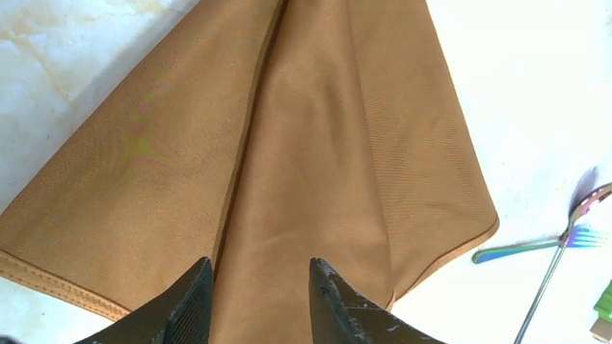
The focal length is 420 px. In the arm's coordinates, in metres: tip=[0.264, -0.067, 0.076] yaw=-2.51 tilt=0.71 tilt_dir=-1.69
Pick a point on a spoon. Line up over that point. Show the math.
Spoon: pixel (604, 191)
Going straight down, the gripper lands at: (193, 213)
Error right in the picture ≈ 0.418 m
Error up in the picture ≈ -0.052 m (as if seen from straight overhead; perspective puts the point's pixel above the landing spot)
Picture right, in the arm's axes = (cos(yaw), sin(yaw)) = (cos(-2.51), sin(-2.51)) = (-0.807, -0.590)
Picture up, in the arm's axes = (-sin(yaw), cos(yaw)) = (0.590, -0.807)
Move = error right × picture right + error up × picture up = 0.418 × (-0.807, -0.590) + (-0.052) × (0.590, -0.807) = (-0.368, -0.205) m
Target = tip + move = (0.264, -0.067) + (-0.368, -0.205) = (-0.104, -0.272) m
Distance to move = √((-0.368)² + (-0.205)²) = 0.421 m
Lined up already (within 0.02 m)? 0.421 ≥ 0.02, so no
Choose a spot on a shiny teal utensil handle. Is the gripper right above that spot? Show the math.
Shiny teal utensil handle: pixel (493, 252)
Going straight down, the gripper lands at: (193, 213)
Error right in the picture ≈ 0.277 m
Error up in the picture ≈ -0.091 m
Picture right, in the arm's axes = (cos(yaw), sin(yaw)) = (cos(-2.51), sin(-2.51)) = (-0.807, -0.590)
Picture up, in the arm's axes = (-sin(yaw), cos(yaw)) = (0.590, -0.807)
Move = error right × picture right + error up × picture up = 0.277 × (-0.807, -0.590) + (-0.091) × (0.590, -0.807) = (-0.277, -0.090) m
Target = tip + move = (0.264, -0.067) + (-0.277, -0.090) = (-0.013, -0.157) m
Distance to move = √((-0.277)² + (-0.090)²) = 0.291 m
Lined up (within 0.02 m)? 0.291 ≥ 0.02, so no
